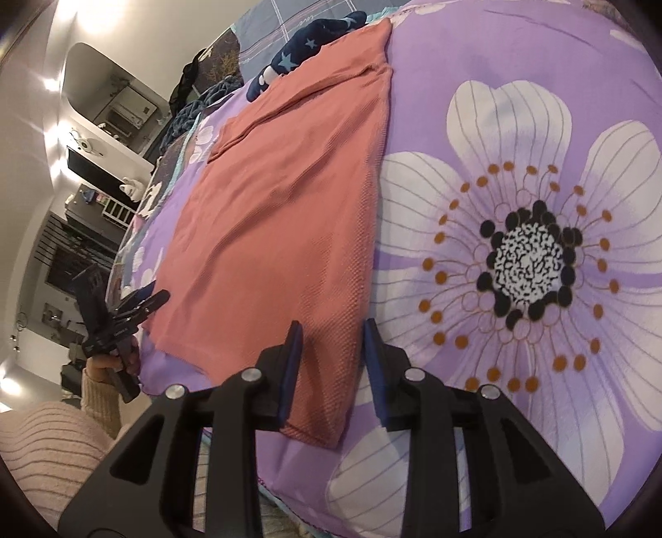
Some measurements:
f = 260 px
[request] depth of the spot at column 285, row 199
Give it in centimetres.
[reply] 19.3 centimetres
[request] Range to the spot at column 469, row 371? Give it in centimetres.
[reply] 7.9 centimetres
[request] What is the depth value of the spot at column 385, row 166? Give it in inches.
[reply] 6.1 inches
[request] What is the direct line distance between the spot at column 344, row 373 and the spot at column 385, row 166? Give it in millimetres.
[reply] 125 millimetres
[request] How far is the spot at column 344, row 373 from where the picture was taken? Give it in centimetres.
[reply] 10.3 centimetres
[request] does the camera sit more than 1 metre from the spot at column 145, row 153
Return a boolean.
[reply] true
